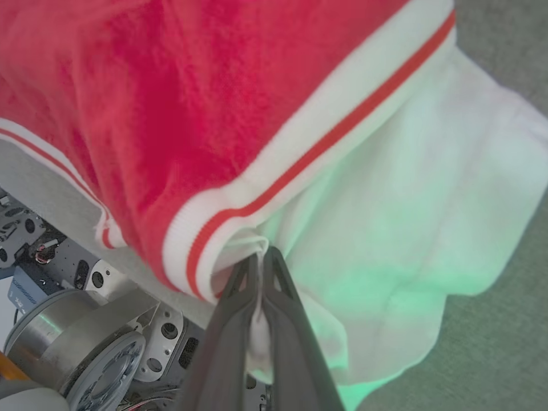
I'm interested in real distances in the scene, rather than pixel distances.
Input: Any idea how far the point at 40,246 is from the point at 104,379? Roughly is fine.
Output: 27 cm
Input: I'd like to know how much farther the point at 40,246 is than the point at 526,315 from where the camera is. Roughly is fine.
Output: 31 cm
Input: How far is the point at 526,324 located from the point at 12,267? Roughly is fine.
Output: 60 cm
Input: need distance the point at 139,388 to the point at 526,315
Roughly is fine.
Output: 46 cm
